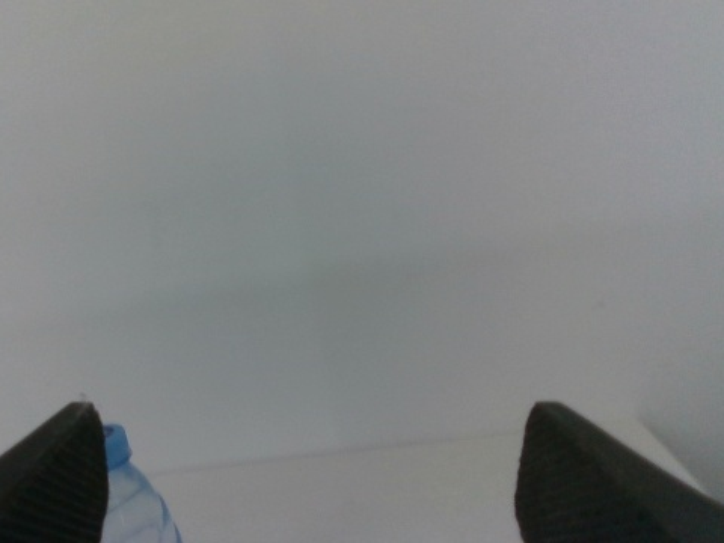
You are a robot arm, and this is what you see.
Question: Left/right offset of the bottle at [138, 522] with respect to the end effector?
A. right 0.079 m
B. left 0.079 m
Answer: B

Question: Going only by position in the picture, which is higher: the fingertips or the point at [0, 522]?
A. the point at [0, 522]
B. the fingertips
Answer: B

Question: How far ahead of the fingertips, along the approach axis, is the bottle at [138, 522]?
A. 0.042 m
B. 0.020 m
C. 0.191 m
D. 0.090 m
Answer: C

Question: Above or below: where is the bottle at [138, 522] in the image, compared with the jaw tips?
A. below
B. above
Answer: A

